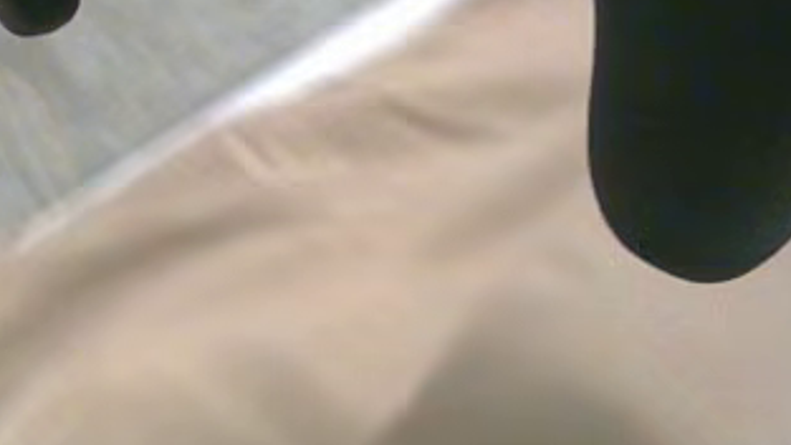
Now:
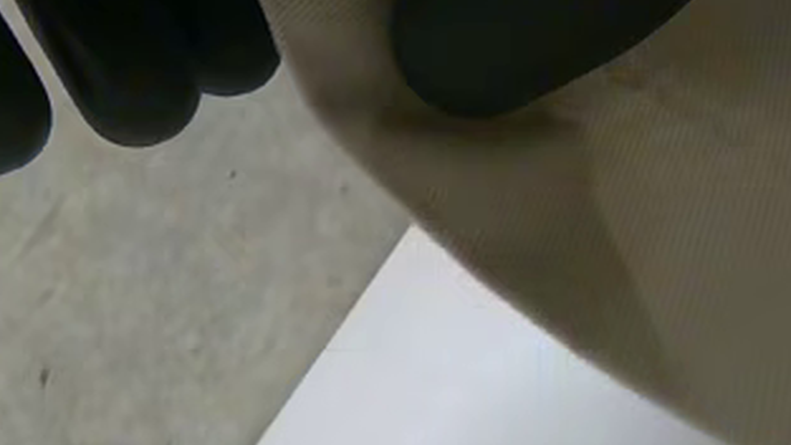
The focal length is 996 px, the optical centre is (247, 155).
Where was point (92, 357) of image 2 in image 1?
out of view
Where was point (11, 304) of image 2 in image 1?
out of view
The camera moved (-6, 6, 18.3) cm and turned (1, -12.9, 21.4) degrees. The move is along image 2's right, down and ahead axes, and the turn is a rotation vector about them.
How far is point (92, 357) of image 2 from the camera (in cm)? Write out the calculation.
Same point in image 1: out of view, so can't triangulate
Depth ≈ 46.3 cm
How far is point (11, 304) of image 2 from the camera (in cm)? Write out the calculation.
Same point in image 1: out of view, so can't triangulate
Depth ≈ 45.7 cm
